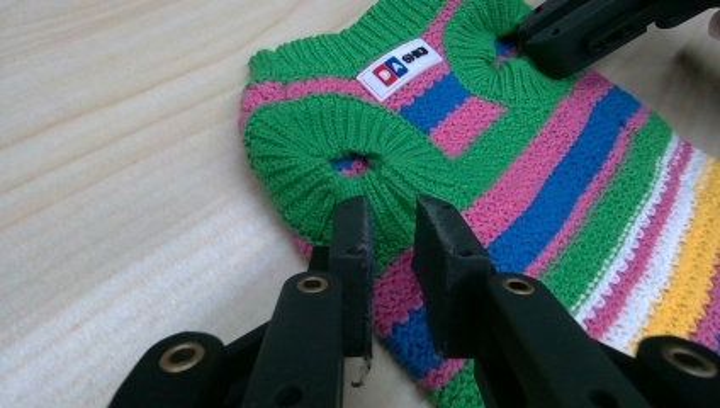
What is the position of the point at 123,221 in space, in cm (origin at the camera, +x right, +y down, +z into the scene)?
(-6.9, 0.5, 10.7)

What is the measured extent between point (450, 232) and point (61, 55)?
0.145m

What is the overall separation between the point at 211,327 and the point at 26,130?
86 mm

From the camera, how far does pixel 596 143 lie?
14.6 cm

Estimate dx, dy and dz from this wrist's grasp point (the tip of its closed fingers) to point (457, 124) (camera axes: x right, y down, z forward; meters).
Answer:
(0.025, -0.036, 0.019)

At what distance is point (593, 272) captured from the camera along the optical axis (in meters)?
0.108

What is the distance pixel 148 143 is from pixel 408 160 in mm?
84

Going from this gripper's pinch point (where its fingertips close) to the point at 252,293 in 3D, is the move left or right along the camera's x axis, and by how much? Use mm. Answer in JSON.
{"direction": "left", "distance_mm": 41}

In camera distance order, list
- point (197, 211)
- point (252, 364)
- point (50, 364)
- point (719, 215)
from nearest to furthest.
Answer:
1. point (252, 364)
2. point (50, 364)
3. point (197, 211)
4. point (719, 215)

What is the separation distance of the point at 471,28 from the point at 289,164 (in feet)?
0.384

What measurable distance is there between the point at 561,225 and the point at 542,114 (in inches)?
2.10

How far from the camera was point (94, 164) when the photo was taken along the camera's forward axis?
0.371 feet

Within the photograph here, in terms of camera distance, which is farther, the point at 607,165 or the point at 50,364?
the point at 607,165

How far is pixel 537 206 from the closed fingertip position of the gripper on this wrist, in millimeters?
48

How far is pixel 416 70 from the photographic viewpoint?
139 millimetres

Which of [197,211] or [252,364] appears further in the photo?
[197,211]

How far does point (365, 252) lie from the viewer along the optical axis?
0.074m

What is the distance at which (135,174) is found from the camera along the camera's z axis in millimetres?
114

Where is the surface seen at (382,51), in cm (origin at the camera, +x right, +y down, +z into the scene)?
(0.9, -5.9, 14.3)

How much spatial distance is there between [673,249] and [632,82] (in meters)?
0.110

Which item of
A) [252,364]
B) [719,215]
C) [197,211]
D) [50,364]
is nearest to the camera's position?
[252,364]

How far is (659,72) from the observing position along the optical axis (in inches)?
7.86

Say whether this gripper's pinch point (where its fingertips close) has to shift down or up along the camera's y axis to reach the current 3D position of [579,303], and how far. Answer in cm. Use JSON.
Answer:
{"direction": "down", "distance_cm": 2.0}

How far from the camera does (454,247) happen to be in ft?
0.243

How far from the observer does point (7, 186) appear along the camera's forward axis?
105 millimetres

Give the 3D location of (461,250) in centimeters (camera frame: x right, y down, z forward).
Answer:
(2.0, 0.9, 7.3)

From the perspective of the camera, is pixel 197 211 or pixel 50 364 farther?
pixel 197 211
